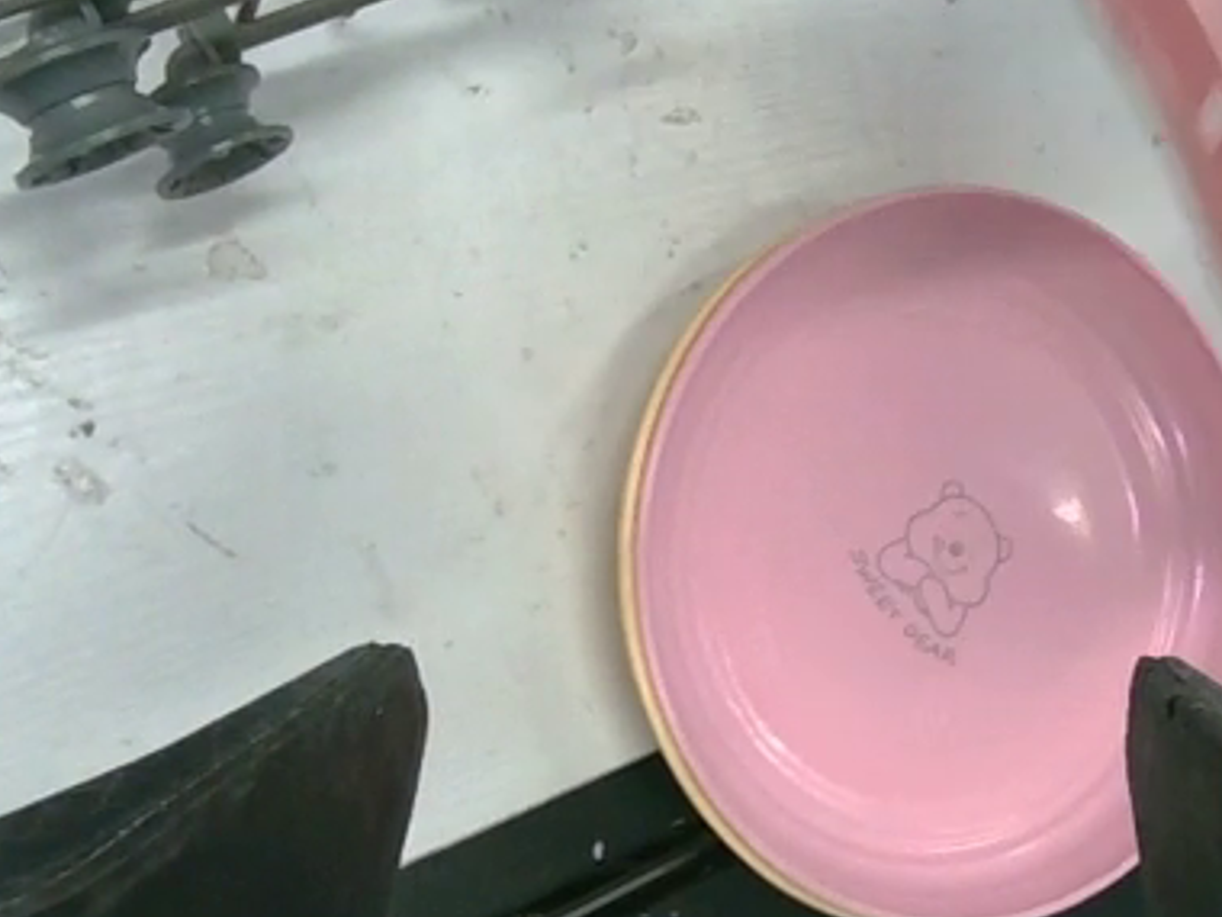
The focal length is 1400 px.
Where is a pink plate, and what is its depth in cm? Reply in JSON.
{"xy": [953, 509], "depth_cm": 40.9}
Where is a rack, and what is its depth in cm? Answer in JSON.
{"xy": [82, 20], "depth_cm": 21.9}
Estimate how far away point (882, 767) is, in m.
0.38
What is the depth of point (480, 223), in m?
0.34
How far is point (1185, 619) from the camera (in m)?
0.42
